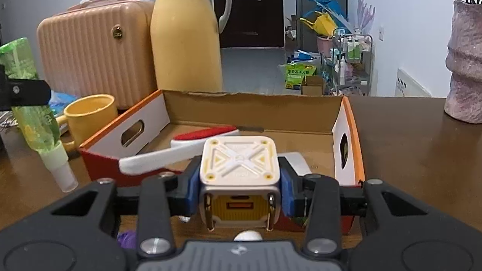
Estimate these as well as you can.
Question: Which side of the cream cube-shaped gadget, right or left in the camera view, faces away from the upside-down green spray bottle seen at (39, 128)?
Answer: right

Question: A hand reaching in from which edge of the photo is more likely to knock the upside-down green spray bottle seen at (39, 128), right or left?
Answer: left

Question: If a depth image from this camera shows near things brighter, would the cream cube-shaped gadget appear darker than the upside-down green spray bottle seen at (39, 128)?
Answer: no

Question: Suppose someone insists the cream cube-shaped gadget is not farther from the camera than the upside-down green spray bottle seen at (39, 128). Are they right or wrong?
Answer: right

